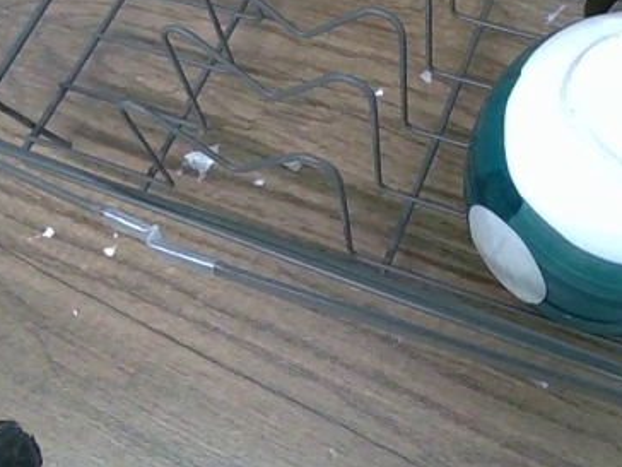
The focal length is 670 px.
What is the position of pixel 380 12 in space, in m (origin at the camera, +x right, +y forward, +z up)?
(0.034, 0.319, 0.106)

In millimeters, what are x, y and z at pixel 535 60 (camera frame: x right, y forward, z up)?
(76, 220, 58)

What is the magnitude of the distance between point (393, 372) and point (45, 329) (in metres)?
0.154

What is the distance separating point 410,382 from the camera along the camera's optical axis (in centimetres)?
26.2

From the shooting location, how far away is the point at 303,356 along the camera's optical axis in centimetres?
27.3

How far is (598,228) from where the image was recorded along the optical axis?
0.194 metres

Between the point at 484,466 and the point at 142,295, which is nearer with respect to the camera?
the point at 484,466

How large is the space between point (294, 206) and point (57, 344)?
11.9 cm

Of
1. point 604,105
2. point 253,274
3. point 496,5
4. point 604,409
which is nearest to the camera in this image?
point 604,105

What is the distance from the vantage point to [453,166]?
0.950 feet

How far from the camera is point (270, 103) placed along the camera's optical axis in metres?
0.317

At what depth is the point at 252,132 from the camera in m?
0.313

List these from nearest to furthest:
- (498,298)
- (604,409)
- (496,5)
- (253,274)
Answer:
(604,409)
(498,298)
(253,274)
(496,5)

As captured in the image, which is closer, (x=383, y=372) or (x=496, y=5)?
(x=383, y=372)

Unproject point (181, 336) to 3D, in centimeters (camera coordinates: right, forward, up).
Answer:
(-5.4, 28.5, -4.3)

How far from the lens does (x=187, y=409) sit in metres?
0.274

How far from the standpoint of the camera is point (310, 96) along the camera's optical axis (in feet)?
1.033

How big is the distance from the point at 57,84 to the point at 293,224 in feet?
0.490

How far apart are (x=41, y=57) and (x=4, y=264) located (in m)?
0.113

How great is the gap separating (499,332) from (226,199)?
133mm

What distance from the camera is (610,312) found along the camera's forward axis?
0.687 feet

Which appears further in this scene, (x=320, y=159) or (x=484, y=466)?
(x=320, y=159)

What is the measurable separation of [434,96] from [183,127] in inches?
4.71
